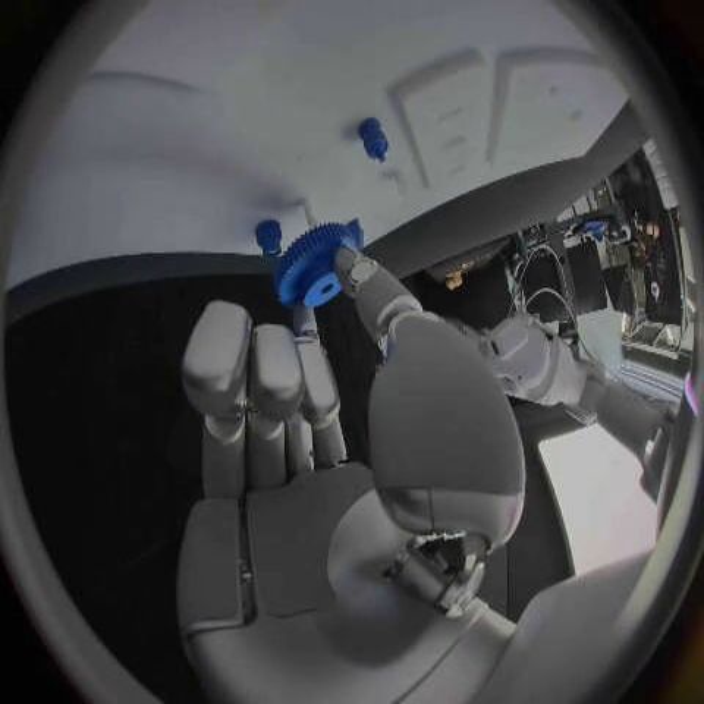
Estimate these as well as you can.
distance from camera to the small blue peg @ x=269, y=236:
13.8 cm
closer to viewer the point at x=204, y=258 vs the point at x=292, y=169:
the point at x=292, y=169
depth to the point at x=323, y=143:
8.9 cm
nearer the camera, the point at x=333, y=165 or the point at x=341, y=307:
the point at x=333, y=165
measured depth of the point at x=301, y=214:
15.0 cm
